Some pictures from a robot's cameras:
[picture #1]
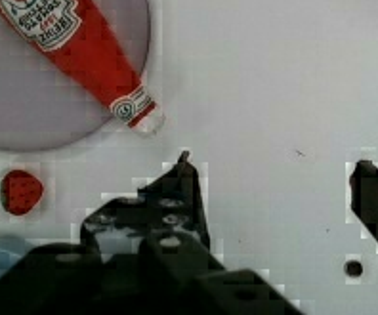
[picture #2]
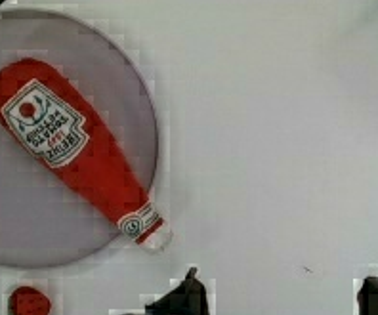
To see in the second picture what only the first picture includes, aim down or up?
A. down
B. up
A
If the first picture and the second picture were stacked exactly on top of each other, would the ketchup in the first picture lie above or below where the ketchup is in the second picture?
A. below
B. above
B
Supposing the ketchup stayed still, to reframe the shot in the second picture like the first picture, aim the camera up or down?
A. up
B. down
B
